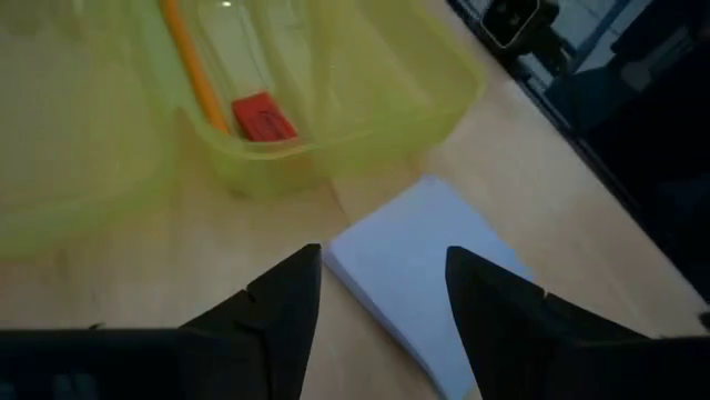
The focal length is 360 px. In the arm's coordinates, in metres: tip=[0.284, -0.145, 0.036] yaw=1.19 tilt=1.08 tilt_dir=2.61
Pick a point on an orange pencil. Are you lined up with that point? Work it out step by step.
Orange pencil: pixel (191, 68)
Where the gripper would land if lowered vertically: (355, 319)
Error right in the picture ≈ -0.097 m
Error up in the picture ≈ 0.123 m
Picture right, in the arm's axes = (cos(yaw), sin(yaw)) = (cos(1.19), sin(1.19)) = (0.372, 0.928)
Picture up, in the arm's axes = (-sin(yaw), cos(yaw)) = (-0.928, 0.372)
Move = error right × picture right + error up × picture up = -0.097 × (0.372, 0.928) + 0.123 × (-0.928, 0.372) = (-0.150, -0.044) m
Goal = tip + move = (0.284, -0.145) + (-0.150, -0.044) = (0.134, -0.189) m
Distance to move = √((-0.150)² + (-0.044)²) = 0.156 m
Lined up (within 0.02 m)? 0.156 ≥ 0.02, so no
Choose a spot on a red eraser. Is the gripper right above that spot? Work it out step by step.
Red eraser: pixel (264, 117)
Where the gripper would land if lowered vertically: (355, 319)
Error right in the picture ≈ -0.051 m
Error up in the picture ≈ 0.088 m
Picture right, in the arm's axes = (cos(yaw), sin(yaw)) = (cos(1.19), sin(1.19)) = (0.372, 0.928)
Picture up, in the arm's axes = (-sin(yaw), cos(yaw)) = (-0.928, 0.372)
Move = error right × picture right + error up × picture up = -0.051 × (0.372, 0.928) + 0.088 × (-0.928, 0.372) = (-0.101, -0.015) m
Goal = tip + move = (0.284, -0.145) + (-0.101, -0.015) = (0.183, -0.160) m
Distance to move = √((-0.101)² + (-0.015)²) = 0.102 m
Lined up (within 0.02 m)? 0.102 ≥ 0.02, so no
